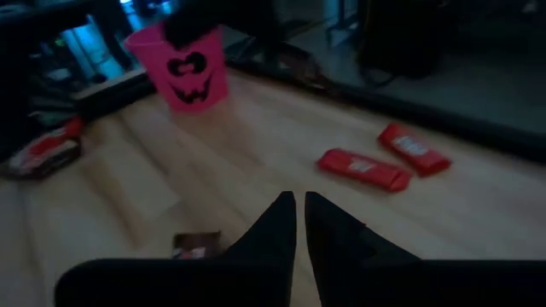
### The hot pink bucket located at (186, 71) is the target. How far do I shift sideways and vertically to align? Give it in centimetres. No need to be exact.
Left: 14 centimetres, up: 3 centimetres

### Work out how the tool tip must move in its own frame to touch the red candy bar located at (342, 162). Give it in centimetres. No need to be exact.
Right: 6 centimetres, down: 5 centimetres, forward: 17 centimetres

